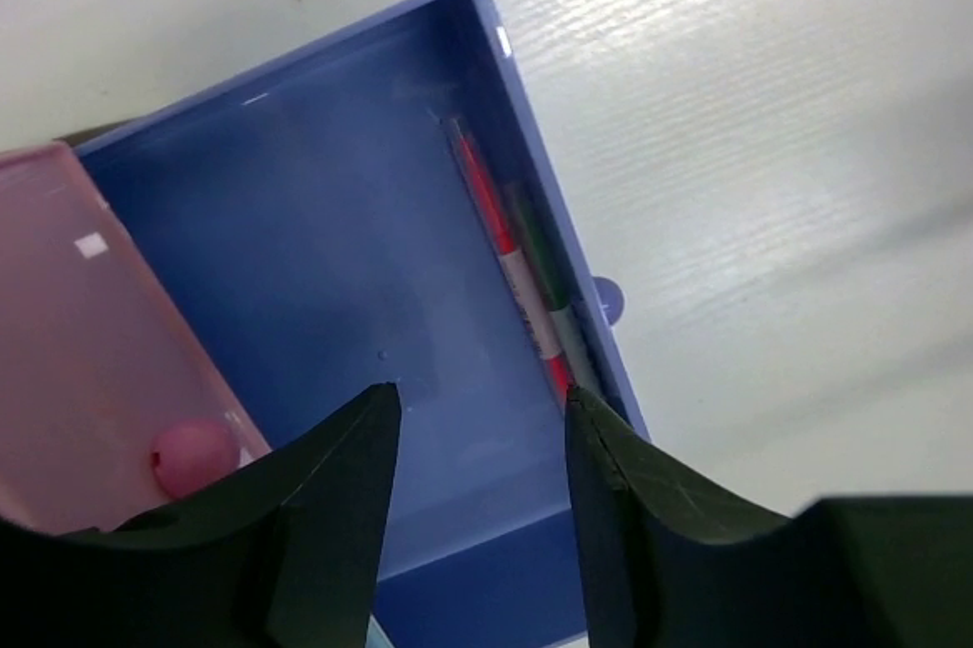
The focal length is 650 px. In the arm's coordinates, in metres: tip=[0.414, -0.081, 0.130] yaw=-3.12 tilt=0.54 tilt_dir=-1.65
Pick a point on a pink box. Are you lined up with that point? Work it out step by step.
Pink box: at (87, 363)
Where the gripper would land: (469, 270)
Gap right in the picture ≈ -0.081 m
Gap up in the picture ≈ 0.013 m (measured in the arm's xy plane; from this camera angle, the point appears below the landing spot)
Picture right, in the arm's axes = (cos(yaw), sin(yaw)) = (cos(-3.12), sin(-3.12)) = (-1.000, -0.022)
Picture up, in the arm's axes = (-sin(yaw), cos(yaw)) = (0.022, -1.000)
Move = gap right × picture right + gap up × picture up = -0.081 × (-1.000, -0.022) + 0.013 × (0.022, -1.000) = (0.081, -0.011) m
New position = tip + move = (0.414, -0.081) + (0.081, -0.011) = (0.495, -0.092) m
Distance to move = √(0.081² + (-0.011)²) = 0.082 m
Lined up (within 0.02 m)? 0.082 ≥ 0.02, so no
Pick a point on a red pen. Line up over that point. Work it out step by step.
Red pen: at (472, 164)
Where the gripper would land: (469, 270)
Gap right in the picture ≈ 0.002 m
Gap up in the picture ≈ 0.041 m
Picture right, in the arm's axes = (cos(yaw), sin(yaw)) = (cos(-3.12), sin(-3.12)) = (-1.000, -0.022)
Picture up, in the arm's axes = (-sin(yaw), cos(yaw)) = (0.022, -1.000)
Move = gap right × picture right + gap up × picture up = 0.002 × (-1.000, -0.022) + 0.041 × (0.022, -1.000) = (-0.001, -0.041) m
New position = tip + move = (0.414, -0.081) + (-0.001, -0.041) = (0.413, -0.122) m
Distance to move = √((-0.001)² + (-0.041)²) = 0.041 m
Lined up before moving (within 0.02 m)? 0.041 ≥ 0.02, so no
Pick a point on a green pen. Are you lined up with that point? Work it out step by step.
Green pen: at (535, 247)
Where the gripper would land: (469, 270)
Gap right in the picture ≈ 0.026 m
Gap up in the picture ≈ 0.009 m
Picture right, in the arm's axes = (cos(yaw), sin(yaw)) = (cos(-3.12), sin(-3.12)) = (-1.000, -0.022)
Picture up, in the arm's axes = (-sin(yaw), cos(yaw)) = (0.022, -1.000)
Move = gap right × picture right + gap up × picture up = 0.026 × (-1.000, -0.022) + 0.009 × (0.022, -1.000) = (-0.026, -0.010) m
New position = tip + move = (0.414, -0.081) + (-0.026, -0.010) = (0.388, -0.091) m
Distance to move = √((-0.026)² + (-0.010)²) = 0.028 m
Lined up (within 0.02 m)? 0.028 ≥ 0.02, so no
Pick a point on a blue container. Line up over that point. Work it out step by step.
Blue container: at (294, 200)
Where the gripper would land: (469, 270)
Gap right in the picture ≈ -0.064 m
Gap up in the picture ≈ 0.028 m
Picture right, in the arm's axes = (cos(yaw), sin(yaw)) = (cos(-3.12), sin(-3.12)) = (-1.000, -0.022)
Picture up, in the arm's axes = (-sin(yaw), cos(yaw)) = (0.022, -1.000)
Move = gap right × picture right + gap up × picture up = -0.064 × (-1.000, -0.022) + 0.028 × (0.022, -1.000) = (0.065, -0.027) m
New position = tip + move = (0.414, -0.081) + (0.065, -0.027) = (0.479, -0.108) m
Distance to move = √(0.065² + (-0.027)²) = 0.070 m
Lined up before moving (within 0.02 m)? 0.070 ≥ 0.02, so no
